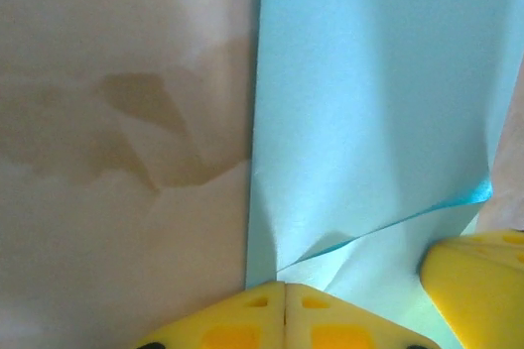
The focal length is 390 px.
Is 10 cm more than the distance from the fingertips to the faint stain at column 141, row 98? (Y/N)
Y
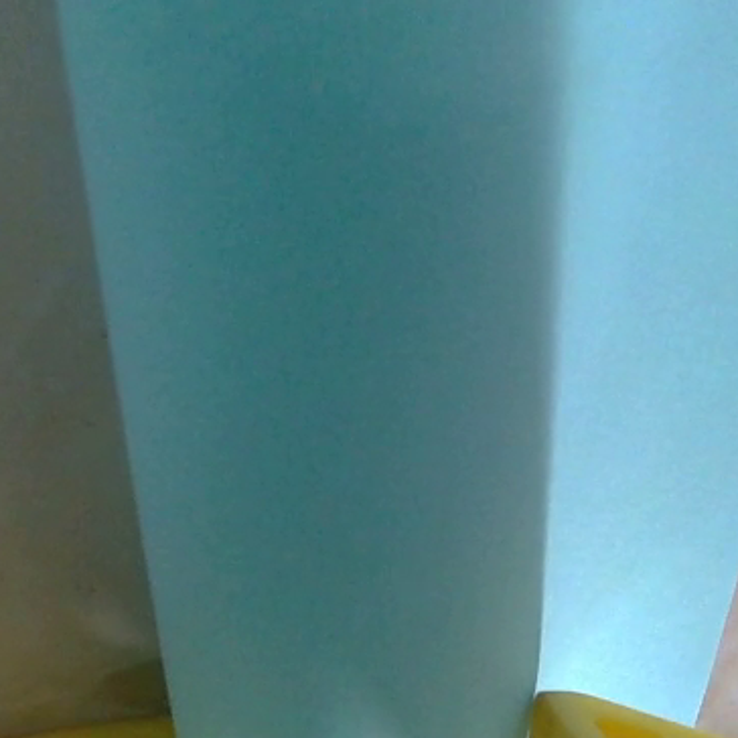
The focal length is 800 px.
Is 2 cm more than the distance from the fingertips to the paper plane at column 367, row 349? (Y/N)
N
